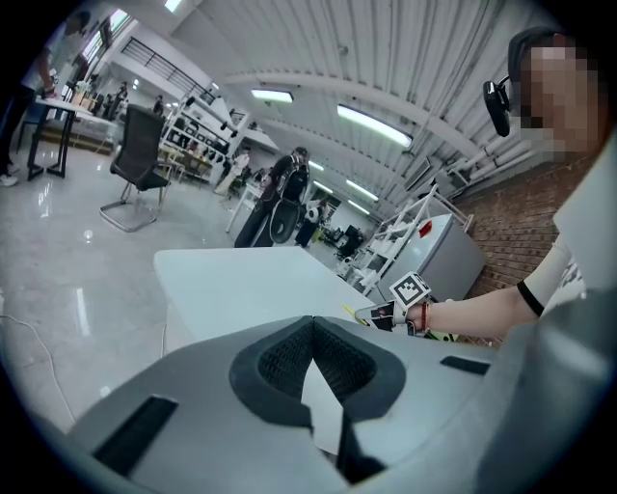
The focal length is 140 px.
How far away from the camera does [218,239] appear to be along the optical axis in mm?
1741

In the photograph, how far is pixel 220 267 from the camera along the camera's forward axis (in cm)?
24.6

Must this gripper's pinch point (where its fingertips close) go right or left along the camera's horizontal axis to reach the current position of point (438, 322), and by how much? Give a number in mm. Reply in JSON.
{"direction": "right", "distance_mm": 282}

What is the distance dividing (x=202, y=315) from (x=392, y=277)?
143.4 cm

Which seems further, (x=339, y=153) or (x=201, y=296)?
(x=339, y=153)

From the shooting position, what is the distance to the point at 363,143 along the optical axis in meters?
2.83

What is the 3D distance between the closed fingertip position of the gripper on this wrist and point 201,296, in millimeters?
175

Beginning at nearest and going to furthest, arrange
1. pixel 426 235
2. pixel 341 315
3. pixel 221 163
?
pixel 341 315
pixel 426 235
pixel 221 163

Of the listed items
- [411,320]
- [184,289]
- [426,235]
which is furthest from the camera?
[426,235]

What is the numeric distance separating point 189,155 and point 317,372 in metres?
4.09

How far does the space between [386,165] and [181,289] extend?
4121mm

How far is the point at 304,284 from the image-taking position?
1.326 feet

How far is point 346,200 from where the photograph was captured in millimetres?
4543

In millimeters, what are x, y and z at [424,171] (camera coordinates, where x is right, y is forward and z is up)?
(1886, 1910, 1228)

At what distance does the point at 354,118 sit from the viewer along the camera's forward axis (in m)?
1.75

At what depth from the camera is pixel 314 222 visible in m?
3.53

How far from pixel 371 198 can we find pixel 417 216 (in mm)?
3193

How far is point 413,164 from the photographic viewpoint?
2.40 meters

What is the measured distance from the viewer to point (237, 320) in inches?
7.10

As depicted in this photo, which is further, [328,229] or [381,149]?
[328,229]

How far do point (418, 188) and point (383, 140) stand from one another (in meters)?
1.22

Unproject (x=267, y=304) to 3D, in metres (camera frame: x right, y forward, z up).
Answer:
(-0.078, 0.248, -0.107)

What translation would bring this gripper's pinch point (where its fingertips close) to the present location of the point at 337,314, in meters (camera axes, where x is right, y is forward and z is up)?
(0.063, 0.251, -0.128)

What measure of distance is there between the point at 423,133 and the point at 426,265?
7.015 feet

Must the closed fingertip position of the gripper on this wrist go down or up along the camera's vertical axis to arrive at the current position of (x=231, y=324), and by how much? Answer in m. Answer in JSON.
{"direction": "down", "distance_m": 0.054}

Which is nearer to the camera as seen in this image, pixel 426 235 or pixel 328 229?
pixel 426 235

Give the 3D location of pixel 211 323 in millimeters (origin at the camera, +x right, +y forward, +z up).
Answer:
(-125, 151, -99)
